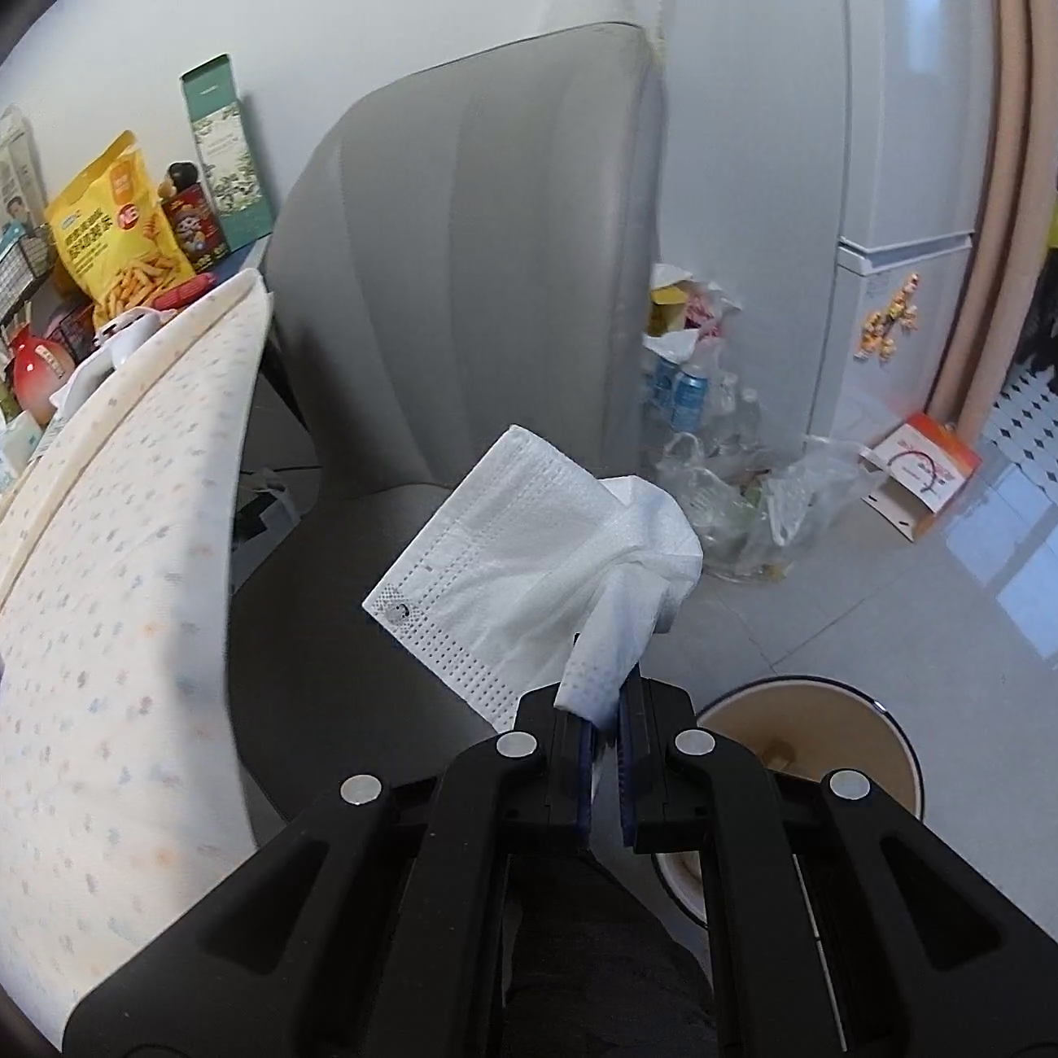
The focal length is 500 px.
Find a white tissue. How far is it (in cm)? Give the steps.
Position in the image: (534, 570)
Opposite edges: (457, 695), (637, 477)
Apparent span = sqrt((637 - 457)^2 + (695 - 477)^2) = 283 px
Actual span: about 7.0 cm
Distance = focal length * actual span / apparent span = 500 * 7.0 / 283 = 12.4 cm
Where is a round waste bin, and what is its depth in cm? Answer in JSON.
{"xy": [835, 716], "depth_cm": 41.8}
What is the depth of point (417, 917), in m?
0.040
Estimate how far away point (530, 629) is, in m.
0.117
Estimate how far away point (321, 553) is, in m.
0.527
